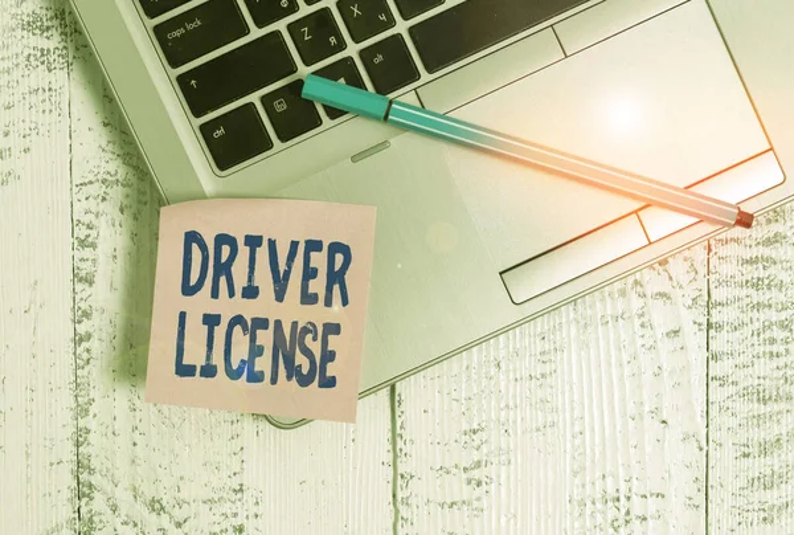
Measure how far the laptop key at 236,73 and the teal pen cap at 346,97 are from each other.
4.1 centimetres.

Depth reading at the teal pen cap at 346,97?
40.4 centimetres.

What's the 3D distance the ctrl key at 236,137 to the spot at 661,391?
20.6 centimetres.

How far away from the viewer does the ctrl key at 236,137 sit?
40.4 centimetres.

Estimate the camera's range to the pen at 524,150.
41.5 centimetres.

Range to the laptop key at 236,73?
40.3 centimetres.

